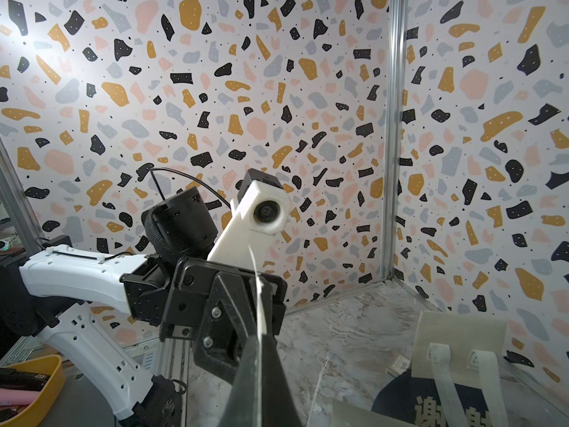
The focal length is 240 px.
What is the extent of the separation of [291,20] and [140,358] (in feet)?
3.148

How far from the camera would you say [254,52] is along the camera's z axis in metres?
0.617

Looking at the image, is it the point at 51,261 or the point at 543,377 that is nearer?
the point at 51,261

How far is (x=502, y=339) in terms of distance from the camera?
375 mm

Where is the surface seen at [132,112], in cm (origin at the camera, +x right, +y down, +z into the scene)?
(-37.8, -23.3, 55.4)

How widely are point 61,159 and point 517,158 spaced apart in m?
0.997

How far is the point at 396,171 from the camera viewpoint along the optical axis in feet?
2.663

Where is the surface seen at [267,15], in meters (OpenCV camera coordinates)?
(-0.045, -0.470, 0.605)

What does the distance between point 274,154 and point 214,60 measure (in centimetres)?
27.4

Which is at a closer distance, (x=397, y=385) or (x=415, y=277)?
(x=397, y=385)

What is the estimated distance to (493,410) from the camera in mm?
357

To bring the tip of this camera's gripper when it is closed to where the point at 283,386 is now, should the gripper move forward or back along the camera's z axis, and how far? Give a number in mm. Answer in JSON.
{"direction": "back", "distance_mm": 26}

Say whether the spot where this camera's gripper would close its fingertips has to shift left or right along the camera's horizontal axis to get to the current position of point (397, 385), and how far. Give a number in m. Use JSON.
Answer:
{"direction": "right", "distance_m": 0.186}

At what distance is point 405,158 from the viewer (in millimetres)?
772

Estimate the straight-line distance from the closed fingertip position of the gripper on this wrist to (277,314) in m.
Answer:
0.107

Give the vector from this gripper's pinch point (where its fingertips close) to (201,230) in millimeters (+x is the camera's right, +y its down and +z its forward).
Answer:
(-83, -33, 161)

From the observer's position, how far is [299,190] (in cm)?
75.9

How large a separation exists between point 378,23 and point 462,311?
0.768m

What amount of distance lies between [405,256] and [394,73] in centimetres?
53.4

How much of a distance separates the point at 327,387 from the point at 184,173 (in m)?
0.604

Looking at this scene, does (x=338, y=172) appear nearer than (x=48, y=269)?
No

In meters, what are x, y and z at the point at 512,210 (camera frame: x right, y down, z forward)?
(0.469, -0.005, 0.549)

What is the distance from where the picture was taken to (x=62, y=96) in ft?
1.622

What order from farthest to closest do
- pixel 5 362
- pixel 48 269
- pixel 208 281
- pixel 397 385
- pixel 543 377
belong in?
pixel 5 362 > pixel 543 377 > pixel 397 385 > pixel 48 269 > pixel 208 281

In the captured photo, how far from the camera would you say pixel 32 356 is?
66.0cm

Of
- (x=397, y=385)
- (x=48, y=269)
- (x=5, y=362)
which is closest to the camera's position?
(x=48, y=269)

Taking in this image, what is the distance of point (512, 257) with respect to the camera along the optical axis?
1.862 ft
